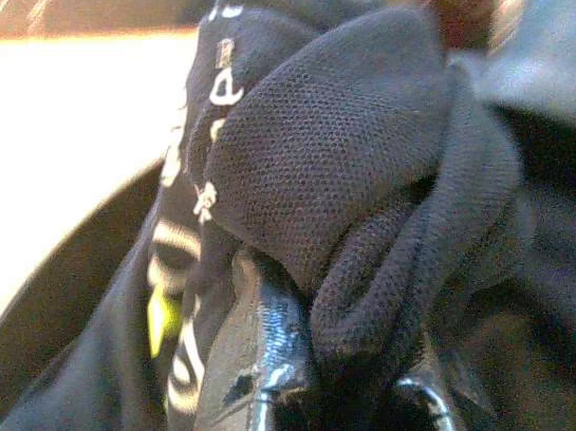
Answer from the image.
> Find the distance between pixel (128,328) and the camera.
~13.9 cm.
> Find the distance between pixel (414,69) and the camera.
~8.0 cm.
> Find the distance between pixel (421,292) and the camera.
~6.3 cm.
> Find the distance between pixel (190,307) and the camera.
~11.6 cm.
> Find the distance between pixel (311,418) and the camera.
~5.7 cm.
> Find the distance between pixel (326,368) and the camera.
~6.3 cm.
